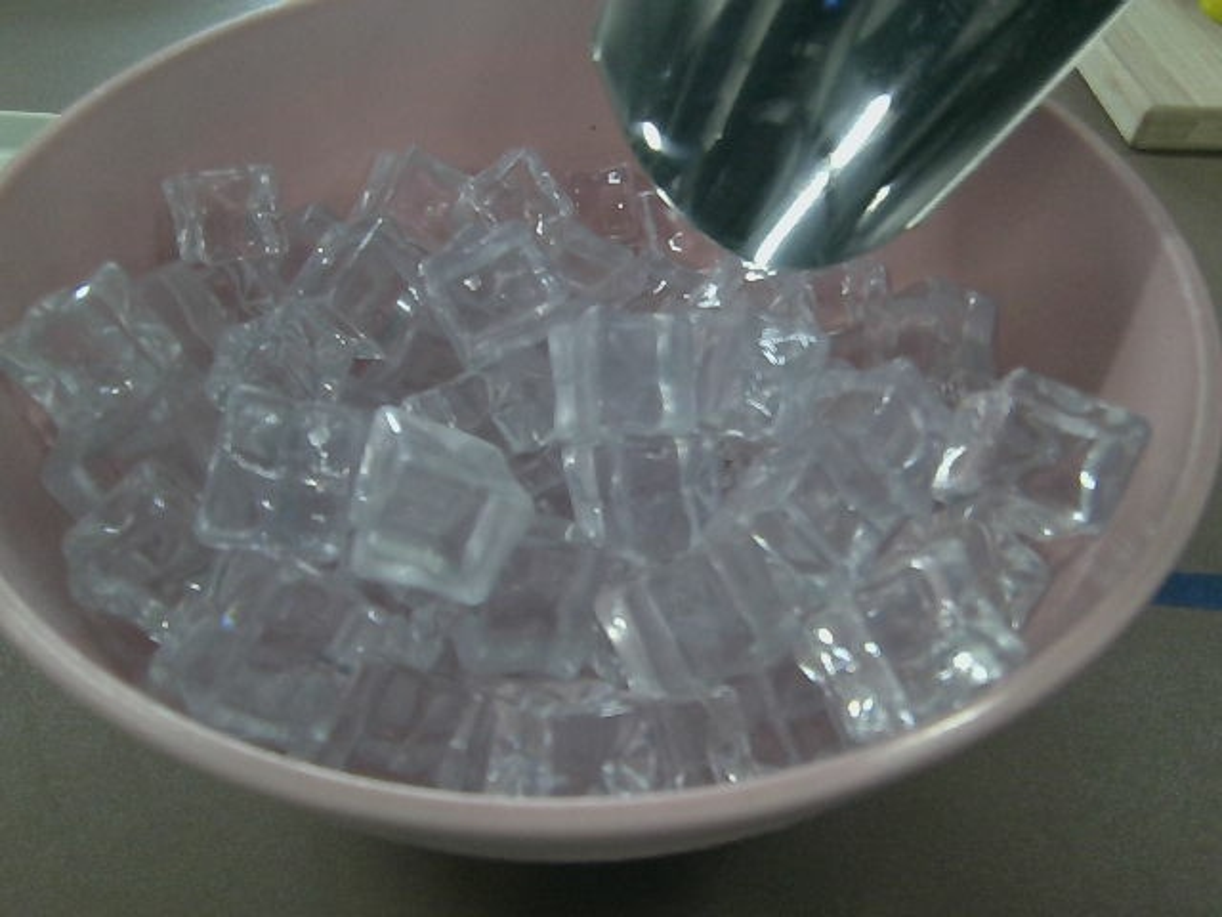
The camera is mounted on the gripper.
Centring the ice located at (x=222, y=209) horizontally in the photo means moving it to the right.
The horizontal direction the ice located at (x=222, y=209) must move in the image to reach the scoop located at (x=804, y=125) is right.
